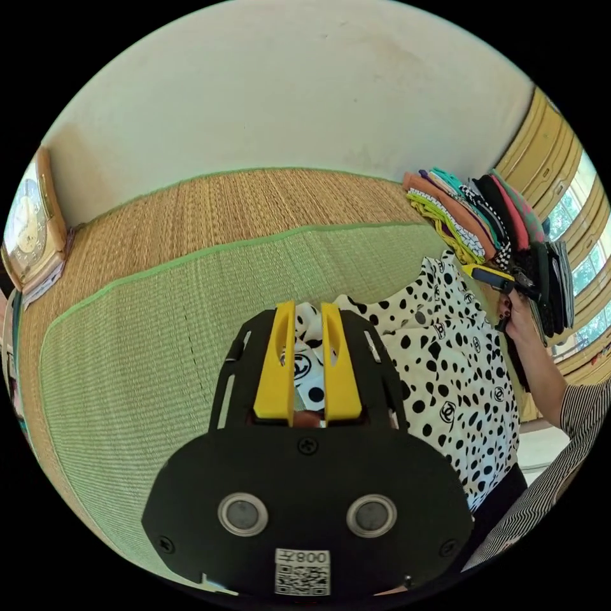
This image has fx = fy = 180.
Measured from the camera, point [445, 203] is 38.2 centimetres away.
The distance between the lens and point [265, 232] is 26.8 centimetres.
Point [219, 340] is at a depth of 18.9 centimetres.
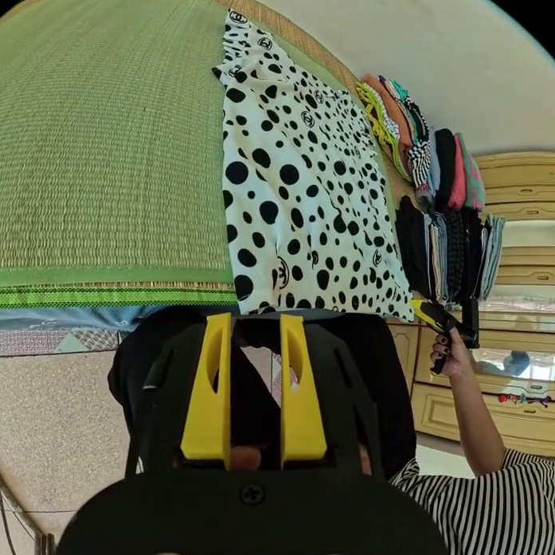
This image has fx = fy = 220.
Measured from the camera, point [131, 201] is 17.4 centimetres away.
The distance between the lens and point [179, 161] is 21.2 centimetres.
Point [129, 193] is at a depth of 17.3 centimetres.
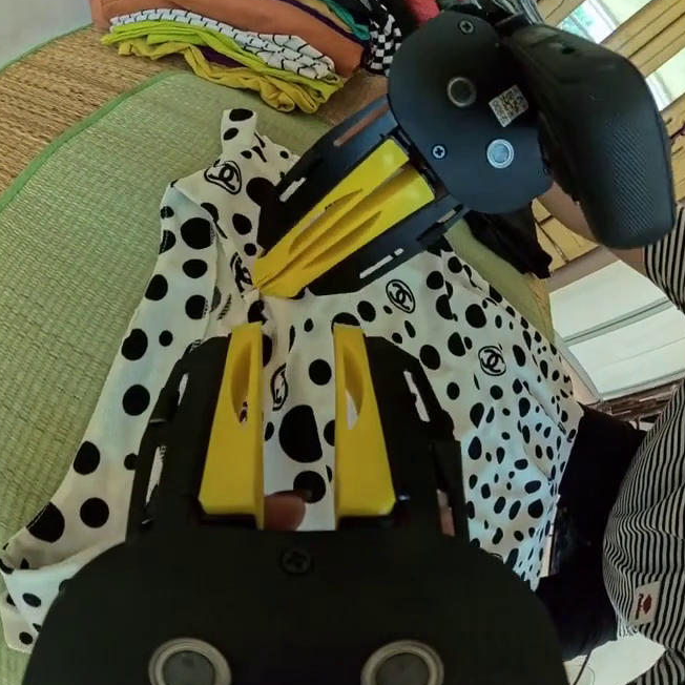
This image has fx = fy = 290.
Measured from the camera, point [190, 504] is 5.7 centimetres away.
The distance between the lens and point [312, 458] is 18.5 centimetres.
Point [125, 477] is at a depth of 12.6 centimetres.
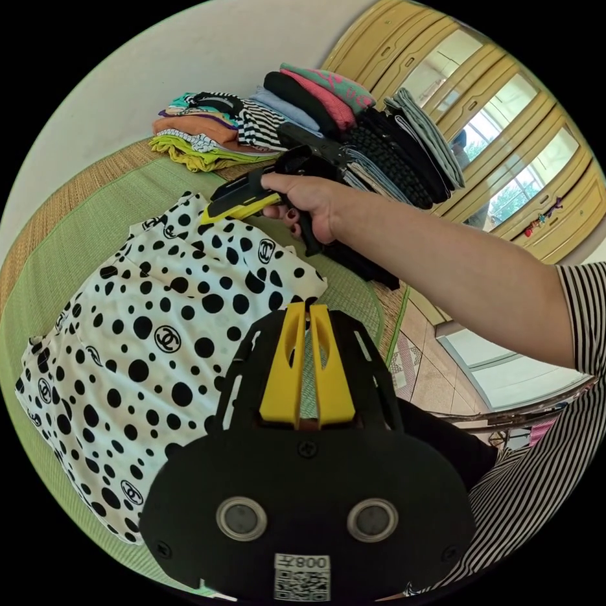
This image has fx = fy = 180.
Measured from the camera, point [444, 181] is 39.7 centimetres away.
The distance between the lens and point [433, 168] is 38.4 centimetres.
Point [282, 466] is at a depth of 4.0 centimetres.
